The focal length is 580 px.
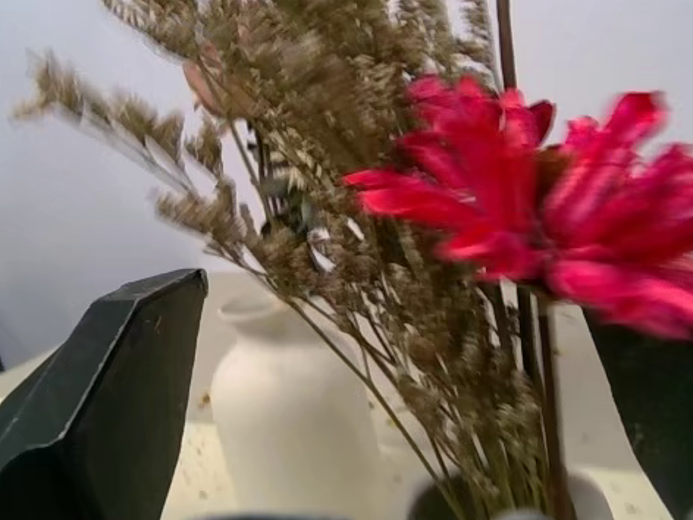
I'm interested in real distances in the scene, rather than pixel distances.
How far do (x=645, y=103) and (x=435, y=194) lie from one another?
37 millimetres

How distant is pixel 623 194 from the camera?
8.4cm

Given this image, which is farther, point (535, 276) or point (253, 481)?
point (253, 481)

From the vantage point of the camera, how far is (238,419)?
273mm

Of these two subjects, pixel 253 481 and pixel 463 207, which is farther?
pixel 253 481

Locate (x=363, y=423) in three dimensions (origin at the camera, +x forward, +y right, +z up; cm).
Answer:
(28.3, 0.8, -7.8)

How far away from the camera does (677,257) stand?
0.079m

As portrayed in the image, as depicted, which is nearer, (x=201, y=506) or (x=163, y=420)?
(x=163, y=420)

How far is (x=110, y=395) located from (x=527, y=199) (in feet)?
0.216

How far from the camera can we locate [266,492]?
27.9cm

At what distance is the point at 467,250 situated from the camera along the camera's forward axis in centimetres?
8.9

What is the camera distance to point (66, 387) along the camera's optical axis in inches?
2.49

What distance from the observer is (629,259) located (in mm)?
81

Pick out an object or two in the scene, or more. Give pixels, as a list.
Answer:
- stems [472,394]

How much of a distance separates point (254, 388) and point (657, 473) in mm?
206

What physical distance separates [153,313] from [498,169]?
0.058 metres

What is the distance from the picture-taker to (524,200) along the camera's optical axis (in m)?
0.092

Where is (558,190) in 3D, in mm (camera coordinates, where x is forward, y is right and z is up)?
(89, 33, 11)
